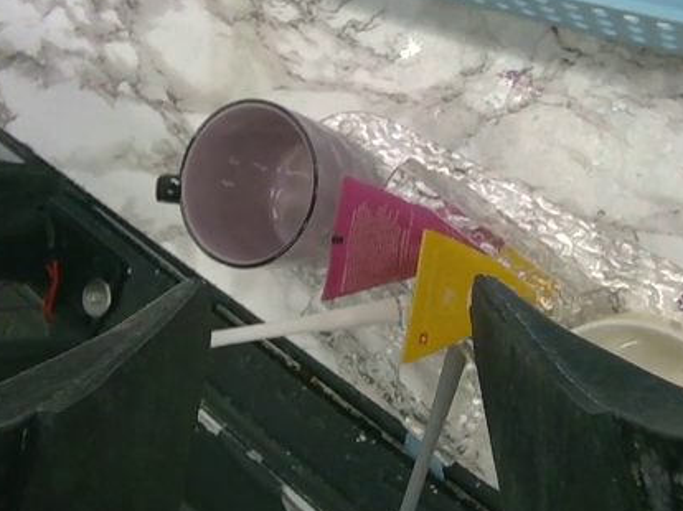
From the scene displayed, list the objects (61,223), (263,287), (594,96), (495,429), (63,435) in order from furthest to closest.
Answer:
(61,223) > (263,287) > (594,96) > (495,429) > (63,435)

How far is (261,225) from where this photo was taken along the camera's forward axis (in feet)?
1.33

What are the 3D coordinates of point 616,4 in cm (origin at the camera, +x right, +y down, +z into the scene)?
(11.4, -10.5, 25.7)

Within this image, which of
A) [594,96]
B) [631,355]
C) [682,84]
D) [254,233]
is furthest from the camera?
[254,233]

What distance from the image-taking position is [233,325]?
0.46 meters

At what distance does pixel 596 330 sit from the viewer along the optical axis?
0.24m

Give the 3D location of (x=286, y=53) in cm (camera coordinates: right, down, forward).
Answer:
(-3.8, -13.9, 43.6)

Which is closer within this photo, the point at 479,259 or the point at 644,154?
the point at 479,259

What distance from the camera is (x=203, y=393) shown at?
1.517 feet

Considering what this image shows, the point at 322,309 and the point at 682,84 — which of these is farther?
the point at 322,309

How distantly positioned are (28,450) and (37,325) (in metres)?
0.52

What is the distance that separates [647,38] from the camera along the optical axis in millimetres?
300

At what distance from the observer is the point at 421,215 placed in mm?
269

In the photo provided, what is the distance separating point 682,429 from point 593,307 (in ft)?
0.97

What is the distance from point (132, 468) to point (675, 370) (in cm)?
20.6

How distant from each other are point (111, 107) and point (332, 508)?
34.5 cm

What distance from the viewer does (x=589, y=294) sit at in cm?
33.9

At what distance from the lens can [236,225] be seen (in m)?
0.38

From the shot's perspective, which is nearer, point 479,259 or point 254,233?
point 479,259

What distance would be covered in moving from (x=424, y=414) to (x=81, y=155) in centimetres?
34.8

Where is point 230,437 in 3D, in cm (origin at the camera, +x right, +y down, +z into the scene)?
(-7.5, 12.3, 45.0)

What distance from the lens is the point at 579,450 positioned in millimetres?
74

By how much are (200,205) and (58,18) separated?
307 millimetres
